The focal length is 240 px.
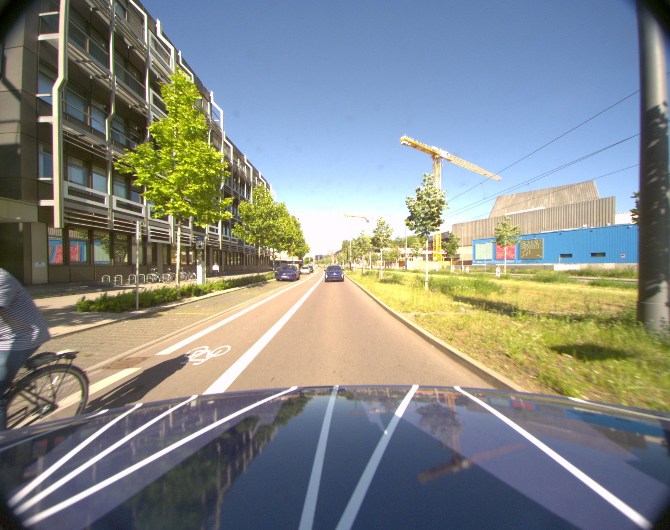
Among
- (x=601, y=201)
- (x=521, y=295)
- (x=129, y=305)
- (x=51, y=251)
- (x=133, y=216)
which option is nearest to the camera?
(x=129, y=305)

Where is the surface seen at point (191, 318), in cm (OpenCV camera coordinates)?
(-480, 169, 781)

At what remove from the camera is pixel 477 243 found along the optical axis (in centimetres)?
6419

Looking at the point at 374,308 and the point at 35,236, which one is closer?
the point at 374,308

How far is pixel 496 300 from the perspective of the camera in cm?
982

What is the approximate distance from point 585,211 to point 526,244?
21.8 m

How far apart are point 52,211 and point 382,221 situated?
70.4 feet

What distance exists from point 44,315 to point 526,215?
306 ft

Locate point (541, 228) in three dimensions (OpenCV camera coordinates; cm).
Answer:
(5875, -1133, 6751)

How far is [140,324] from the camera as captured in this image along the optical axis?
691 centimetres

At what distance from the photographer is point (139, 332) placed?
613 cm

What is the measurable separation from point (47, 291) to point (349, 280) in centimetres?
1973

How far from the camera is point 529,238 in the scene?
176ft

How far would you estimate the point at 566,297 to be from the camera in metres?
9.67

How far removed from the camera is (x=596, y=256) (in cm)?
4426

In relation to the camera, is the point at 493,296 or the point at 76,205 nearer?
the point at 493,296

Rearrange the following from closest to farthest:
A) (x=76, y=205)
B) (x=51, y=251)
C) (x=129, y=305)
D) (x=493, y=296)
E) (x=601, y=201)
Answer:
(x=129, y=305), (x=493, y=296), (x=51, y=251), (x=76, y=205), (x=601, y=201)

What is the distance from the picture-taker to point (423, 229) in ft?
39.3

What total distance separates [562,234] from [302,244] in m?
53.0

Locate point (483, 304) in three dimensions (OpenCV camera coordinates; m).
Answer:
(5.44, 1.35, 8.72)

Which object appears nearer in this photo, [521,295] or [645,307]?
[645,307]

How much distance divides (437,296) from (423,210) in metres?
4.33

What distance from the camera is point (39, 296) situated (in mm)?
9455
